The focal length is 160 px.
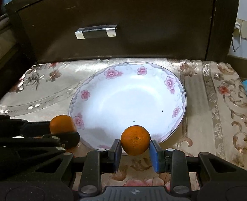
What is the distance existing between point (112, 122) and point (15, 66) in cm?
37.3

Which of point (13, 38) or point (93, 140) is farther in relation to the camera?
point (13, 38)

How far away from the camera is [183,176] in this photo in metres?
0.06

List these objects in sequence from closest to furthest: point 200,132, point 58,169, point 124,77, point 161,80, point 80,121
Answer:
point 58,169 < point 200,132 < point 80,121 < point 161,80 < point 124,77

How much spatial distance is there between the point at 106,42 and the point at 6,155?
29.7cm

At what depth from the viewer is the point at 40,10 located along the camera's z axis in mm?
286

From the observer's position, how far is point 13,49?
0.39 metres

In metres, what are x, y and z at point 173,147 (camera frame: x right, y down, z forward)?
(0.068, 0.065, 0.201)

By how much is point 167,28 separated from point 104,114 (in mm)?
194

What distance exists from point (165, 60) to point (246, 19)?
1.785 ft

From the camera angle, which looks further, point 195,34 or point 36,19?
point 36,19

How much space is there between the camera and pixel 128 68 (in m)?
0.29

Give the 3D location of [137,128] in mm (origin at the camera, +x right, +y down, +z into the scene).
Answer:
(13, 25, 139)

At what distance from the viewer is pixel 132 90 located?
0.914ft

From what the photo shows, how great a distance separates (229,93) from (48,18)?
413mm

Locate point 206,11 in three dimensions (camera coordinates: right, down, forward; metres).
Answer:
(0.143, -0.159, 0.217)

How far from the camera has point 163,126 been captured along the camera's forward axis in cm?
21.0

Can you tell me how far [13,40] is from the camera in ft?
1.22

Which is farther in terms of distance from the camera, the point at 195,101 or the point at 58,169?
the point at 195,101

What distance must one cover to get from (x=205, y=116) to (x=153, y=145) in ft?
0.49

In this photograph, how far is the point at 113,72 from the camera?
296mm

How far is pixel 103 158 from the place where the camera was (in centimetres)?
9.7

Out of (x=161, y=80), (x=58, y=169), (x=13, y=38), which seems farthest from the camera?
(x=13, y=38)
